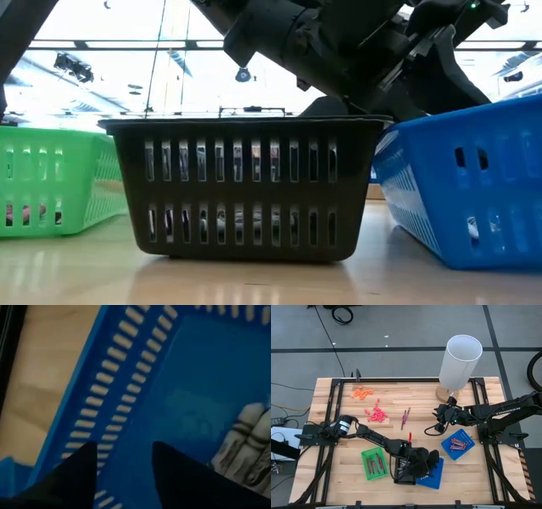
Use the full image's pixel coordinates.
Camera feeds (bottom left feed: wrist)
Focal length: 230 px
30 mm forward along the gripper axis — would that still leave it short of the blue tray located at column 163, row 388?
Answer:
yes
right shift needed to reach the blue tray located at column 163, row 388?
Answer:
yes
